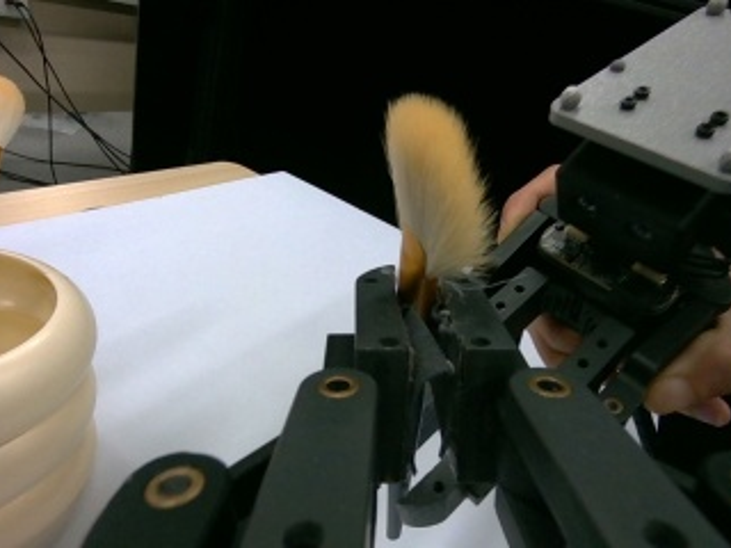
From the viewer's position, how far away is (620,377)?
5.87 inches

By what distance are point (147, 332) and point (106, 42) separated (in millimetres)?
1565

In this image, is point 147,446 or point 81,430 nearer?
point 81,430

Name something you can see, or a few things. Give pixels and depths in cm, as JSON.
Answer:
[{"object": "makeup brush", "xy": [437, 188], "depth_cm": 8.9}]

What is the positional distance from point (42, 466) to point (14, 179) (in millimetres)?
1944

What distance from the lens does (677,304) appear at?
0.521 feet

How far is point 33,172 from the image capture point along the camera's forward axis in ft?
5.93

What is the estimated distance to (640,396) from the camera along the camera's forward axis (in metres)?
0.14

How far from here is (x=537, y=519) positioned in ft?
0.23

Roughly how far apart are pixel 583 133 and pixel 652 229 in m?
0.03

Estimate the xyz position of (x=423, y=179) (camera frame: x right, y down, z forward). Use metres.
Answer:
(0.011, -0.017, 0.090)

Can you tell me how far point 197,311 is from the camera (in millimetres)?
369

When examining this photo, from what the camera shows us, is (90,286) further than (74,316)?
Yes

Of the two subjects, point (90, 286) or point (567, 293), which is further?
point (90, 286)

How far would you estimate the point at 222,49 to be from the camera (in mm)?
1283

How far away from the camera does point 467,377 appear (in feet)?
0.26

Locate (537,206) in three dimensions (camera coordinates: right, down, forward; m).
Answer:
(0.068, -0.026, 0.194)

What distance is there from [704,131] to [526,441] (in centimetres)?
10.4
